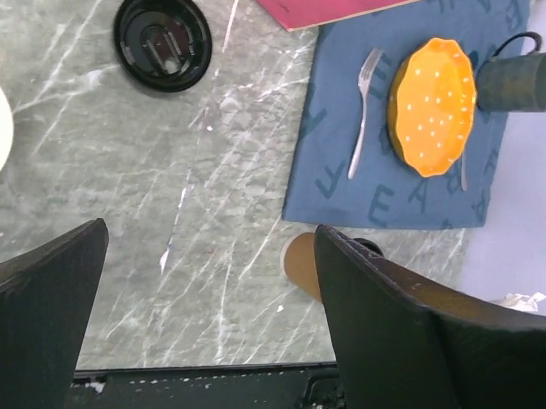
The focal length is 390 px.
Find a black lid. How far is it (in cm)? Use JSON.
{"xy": [162, 38], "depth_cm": 35.3}
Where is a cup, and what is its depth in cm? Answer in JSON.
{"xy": [511, 83], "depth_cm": 59.6}
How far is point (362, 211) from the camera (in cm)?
53.6
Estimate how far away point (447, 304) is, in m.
0.08
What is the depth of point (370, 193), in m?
0.54
